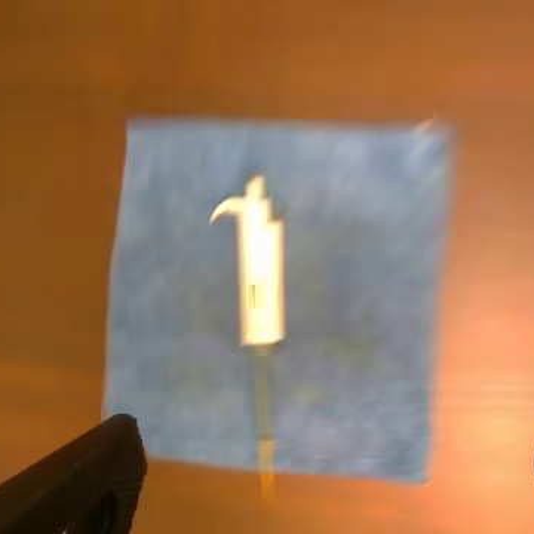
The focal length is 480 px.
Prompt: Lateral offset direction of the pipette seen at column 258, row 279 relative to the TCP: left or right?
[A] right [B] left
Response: B

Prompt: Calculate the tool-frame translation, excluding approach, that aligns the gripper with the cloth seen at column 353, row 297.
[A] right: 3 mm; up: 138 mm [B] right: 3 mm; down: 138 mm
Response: B

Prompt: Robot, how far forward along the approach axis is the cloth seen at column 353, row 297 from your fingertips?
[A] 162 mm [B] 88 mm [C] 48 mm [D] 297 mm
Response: D

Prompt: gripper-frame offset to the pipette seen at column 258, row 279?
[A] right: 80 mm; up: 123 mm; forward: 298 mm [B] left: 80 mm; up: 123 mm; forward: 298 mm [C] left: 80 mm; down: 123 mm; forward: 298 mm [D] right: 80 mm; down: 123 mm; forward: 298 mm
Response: C

